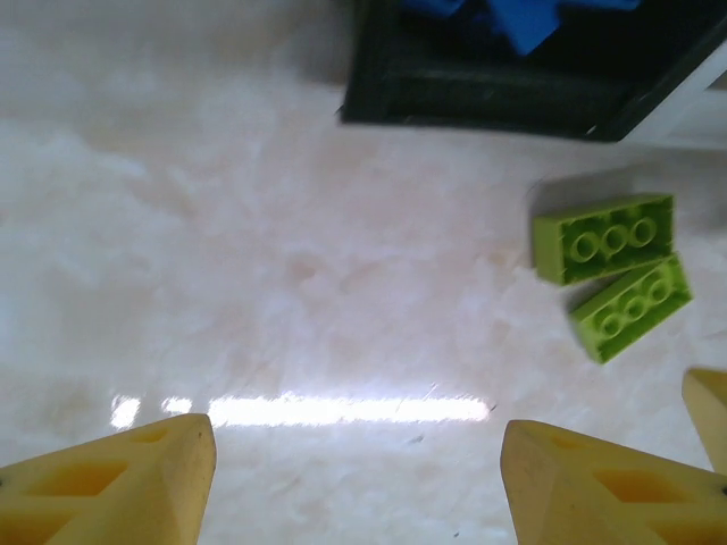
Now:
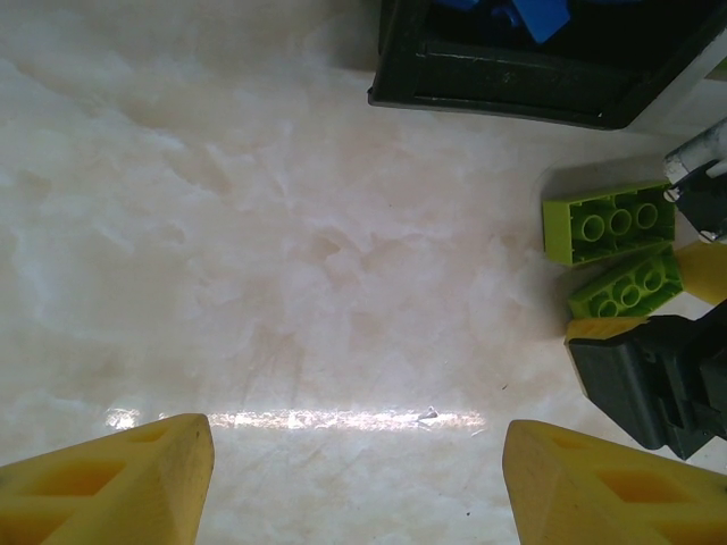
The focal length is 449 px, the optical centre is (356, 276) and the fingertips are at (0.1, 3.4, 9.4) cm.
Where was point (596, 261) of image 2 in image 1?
[589, 281]
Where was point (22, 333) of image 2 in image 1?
out of view
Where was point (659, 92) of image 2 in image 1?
[655, 106]
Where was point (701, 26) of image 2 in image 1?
[700, 37]
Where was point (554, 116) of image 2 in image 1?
[543, 130]
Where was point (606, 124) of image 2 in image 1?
[599, 137]
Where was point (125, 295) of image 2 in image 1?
[89, 327]
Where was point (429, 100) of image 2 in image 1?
[405, 118]
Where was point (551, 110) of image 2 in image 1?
[537, 127]
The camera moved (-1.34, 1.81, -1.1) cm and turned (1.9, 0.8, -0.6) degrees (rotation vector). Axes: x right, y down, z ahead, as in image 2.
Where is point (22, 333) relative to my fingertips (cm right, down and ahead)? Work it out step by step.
Same point in image 1: out of view, so can't triangulate
Depth ≈ 18.7 cm
Right of the camera ≈ -14.1 cm
Down from the camera ≈ 2.4 cm
From the fingertips = (right, down, depth) − fingertips = (-14.1, 2.4, 18.7) − (0.1, 3.4, 9.4) = (-14.2, -1.0, 9.3) cm
Is that point where the fingertips would close? no
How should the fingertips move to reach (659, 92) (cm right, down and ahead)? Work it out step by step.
Same point in image 1: (655, 106)
Lens distortion: small
Corrected for the turn = (655, 106) rotated by (-1.9, -0.8, 0.6) degrees = (644, 127)
Parallax in y = 127 − 92 = 35 px
Pixels from centre = 127 − 276 = -149 px
Depth = (focal length × move down − pixels from centre × move ahead) ÷ parallax = (449 × 1.81 − (-149) × (-1.1)) ÷ 35 = (812.69 − 163.9) ÷ 35 = 648.79 ÷ 35 = 18.5 cm
Right of the camera ≈ 12.7 cm
Down from the camera ≈ -7.7 cm
From the fingertips = (right, down, depth) − fingertips = (12.7, -7.7, 18.5) − (0.1, 3.4, 9.4) = (12.6, -11.1, 9.1) cm
Is that point where the fingertips would close? no
